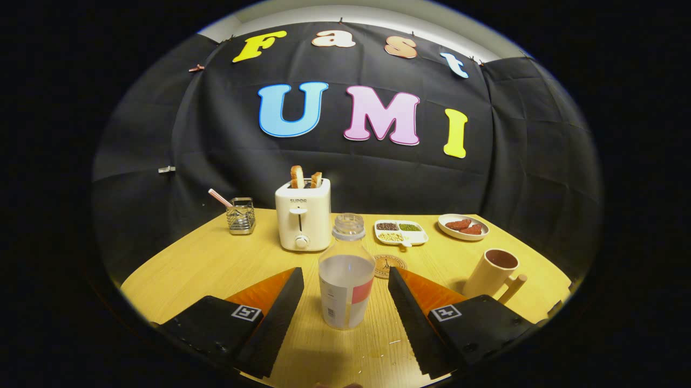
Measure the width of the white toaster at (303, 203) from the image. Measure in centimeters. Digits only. 13.4
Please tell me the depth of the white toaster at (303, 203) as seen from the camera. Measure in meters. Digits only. 0.402
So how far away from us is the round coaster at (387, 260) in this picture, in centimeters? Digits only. 40.2
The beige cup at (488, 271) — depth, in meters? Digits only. 0.199
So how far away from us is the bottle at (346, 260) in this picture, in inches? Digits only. 6.2
